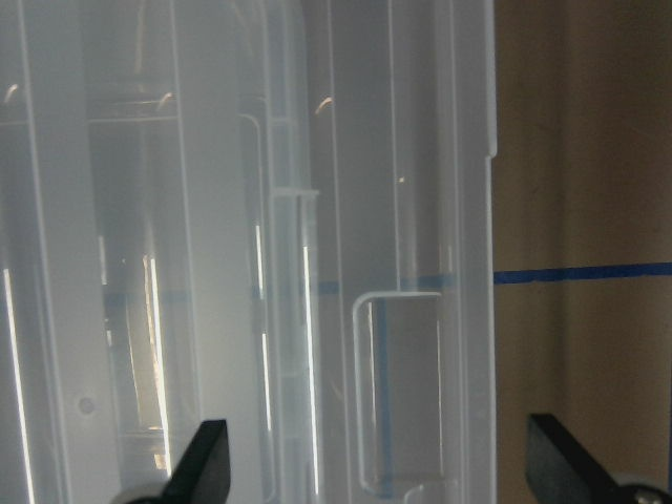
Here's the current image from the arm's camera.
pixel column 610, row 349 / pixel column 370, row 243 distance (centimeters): 21
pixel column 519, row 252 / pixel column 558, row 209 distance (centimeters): 4
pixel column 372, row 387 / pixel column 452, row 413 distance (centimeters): 7
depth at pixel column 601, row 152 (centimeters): 37
